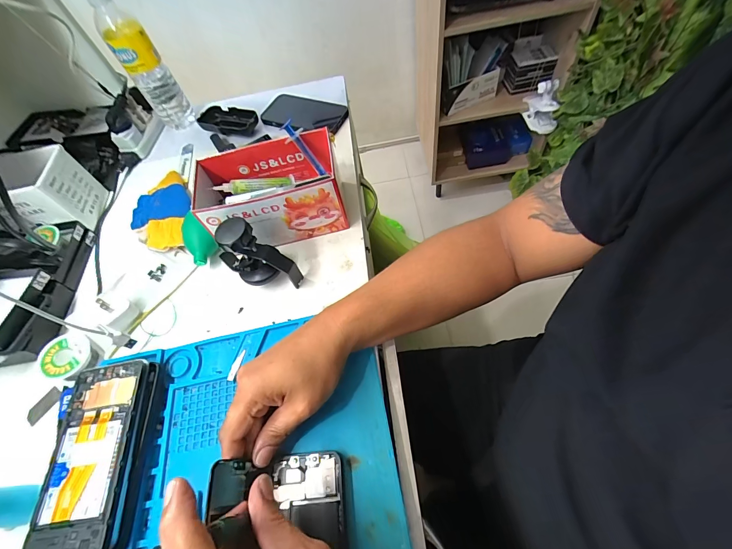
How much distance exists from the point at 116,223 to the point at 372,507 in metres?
0.546

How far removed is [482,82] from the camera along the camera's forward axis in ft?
3.379

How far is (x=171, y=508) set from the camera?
0.591ft

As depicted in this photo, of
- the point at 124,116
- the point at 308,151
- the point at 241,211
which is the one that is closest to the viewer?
the point at 241,211

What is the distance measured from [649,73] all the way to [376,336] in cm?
93.5

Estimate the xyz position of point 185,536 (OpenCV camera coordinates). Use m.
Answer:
(-0.092, 0.133, 0.171)

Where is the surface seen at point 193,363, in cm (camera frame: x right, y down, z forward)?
(-19.9, 10.3, 38.6)

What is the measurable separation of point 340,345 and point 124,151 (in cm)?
58.2

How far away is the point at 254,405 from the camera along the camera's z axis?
0.282 m

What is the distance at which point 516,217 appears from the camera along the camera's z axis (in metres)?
0.356

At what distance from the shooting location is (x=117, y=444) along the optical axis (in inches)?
12.48

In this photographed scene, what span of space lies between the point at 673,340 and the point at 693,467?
0.070 meters

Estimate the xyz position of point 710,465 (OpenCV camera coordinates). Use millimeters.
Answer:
(185, 103, 181)

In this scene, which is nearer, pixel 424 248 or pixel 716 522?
pixel 716 522

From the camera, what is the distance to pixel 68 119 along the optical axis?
2.168ft

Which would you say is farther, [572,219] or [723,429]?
[572,219]

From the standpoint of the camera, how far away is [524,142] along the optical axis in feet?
4.198

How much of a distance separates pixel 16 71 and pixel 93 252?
1.332 feet

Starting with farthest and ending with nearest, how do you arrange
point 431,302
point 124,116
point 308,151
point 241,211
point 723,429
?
point 124,116 > point 308,151 > point 241,211 > point 431,302 > point 723,429

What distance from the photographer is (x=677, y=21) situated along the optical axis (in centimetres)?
67.6

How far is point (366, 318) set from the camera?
1.070 ft

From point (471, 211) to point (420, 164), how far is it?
311 mm

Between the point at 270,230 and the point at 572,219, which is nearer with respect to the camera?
the point at 572,219
